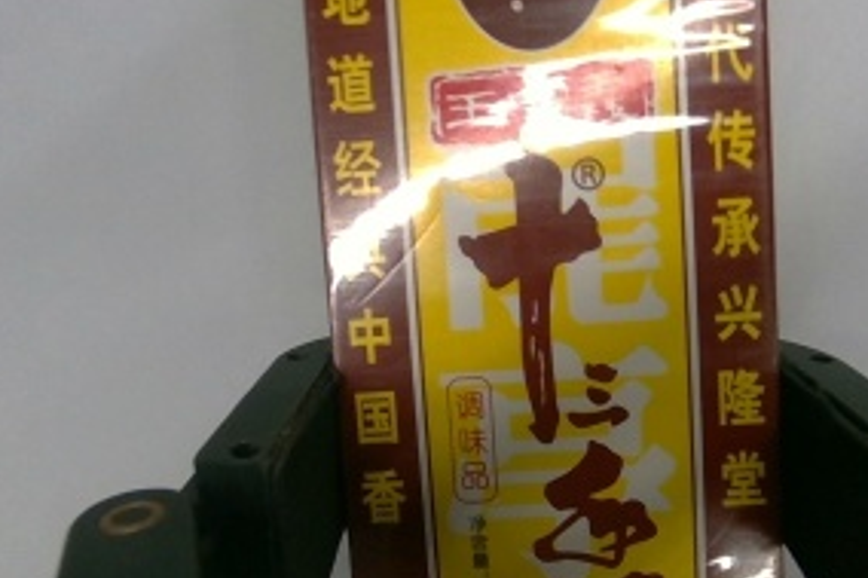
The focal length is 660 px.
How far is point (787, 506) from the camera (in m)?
0.079
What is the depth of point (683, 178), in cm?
7.2
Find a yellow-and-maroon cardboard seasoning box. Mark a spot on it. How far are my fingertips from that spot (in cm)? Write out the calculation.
Where the fingertips would meet: at (541, 383), depth: about 11.2 cm
Yellow-and-maroon cardboard seasoning box: at (539, 108), depth: about 7.2 cm
Ahead = object depth - fingertip depth = 7.2 - 11.2 = -4.0 cm
Right of the fingertips: about -0.4 cm
Down from the fingertips: about -3.2 cm
Straight-line distance = sqrt(ahead^2 + right^2 + down^2) = sqrt((-4.0)^2 + (-0.4)^2 + (-3.2)^2) = 5.1 cm
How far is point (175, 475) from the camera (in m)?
0.118
